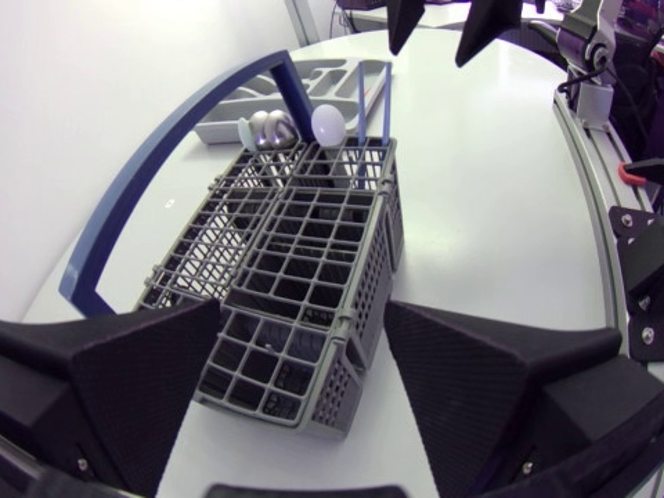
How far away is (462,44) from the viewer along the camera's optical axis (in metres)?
0.17

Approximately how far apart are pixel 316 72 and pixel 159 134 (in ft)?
1.83

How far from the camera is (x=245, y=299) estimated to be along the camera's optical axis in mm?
181

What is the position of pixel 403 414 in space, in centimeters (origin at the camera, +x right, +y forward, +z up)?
(5.8, 22.0, -13.1)

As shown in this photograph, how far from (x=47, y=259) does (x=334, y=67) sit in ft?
2.51

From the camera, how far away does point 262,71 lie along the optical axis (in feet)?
0.56

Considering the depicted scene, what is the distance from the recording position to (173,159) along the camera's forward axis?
585 millimetres

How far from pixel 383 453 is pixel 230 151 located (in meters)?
0.52

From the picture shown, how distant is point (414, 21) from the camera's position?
0.20 metres

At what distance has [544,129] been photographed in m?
0.37

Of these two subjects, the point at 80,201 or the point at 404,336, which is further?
the point at 80,201

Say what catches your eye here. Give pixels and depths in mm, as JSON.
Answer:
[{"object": "basket", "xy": [292, 263], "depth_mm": 188}]

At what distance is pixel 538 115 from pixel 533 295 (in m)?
0.33

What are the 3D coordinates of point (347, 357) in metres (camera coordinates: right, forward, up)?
(0.011, 0.194, -0.070)

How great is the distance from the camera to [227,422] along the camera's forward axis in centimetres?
24.2

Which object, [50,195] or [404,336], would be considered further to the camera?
[50,195]

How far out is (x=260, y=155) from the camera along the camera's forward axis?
0.862ft

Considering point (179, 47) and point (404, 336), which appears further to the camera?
point (179, 47)
